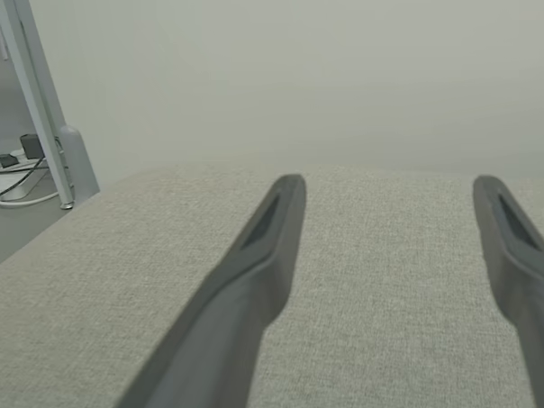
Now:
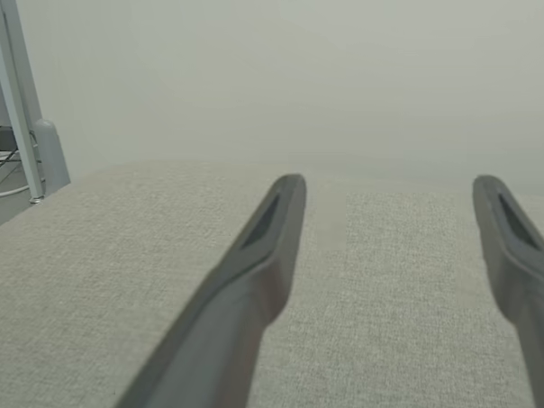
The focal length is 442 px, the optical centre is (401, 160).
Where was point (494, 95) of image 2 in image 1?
[523, 76]
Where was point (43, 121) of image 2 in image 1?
[67, 127]
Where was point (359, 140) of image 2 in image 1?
[385, 130]
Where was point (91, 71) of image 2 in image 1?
[110, 75]
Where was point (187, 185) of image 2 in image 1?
[216, 190]
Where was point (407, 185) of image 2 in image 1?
[443, 178]
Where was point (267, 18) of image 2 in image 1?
[283, 10]
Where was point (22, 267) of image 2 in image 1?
[55, 286]
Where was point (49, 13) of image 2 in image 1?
[64, 19]
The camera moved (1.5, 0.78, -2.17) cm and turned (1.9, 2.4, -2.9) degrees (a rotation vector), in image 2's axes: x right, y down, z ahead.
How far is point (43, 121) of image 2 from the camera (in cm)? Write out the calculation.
Same point in image 1: (67, 127)
Lens distortion: too large to triangulate
Depth by eye ≈ 81.7 cm
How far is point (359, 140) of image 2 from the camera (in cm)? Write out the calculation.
Same point in image 1: (385, 130)
Lens distortion: small
Without the rotation = (385, 130) rotated by (-1.9, -2.4, 2.9) degrees = (368, 143)
Disparity in x = 368 − 359 = 9 px, too small to triangulate
Depth by eye ≈ 75.9 cm
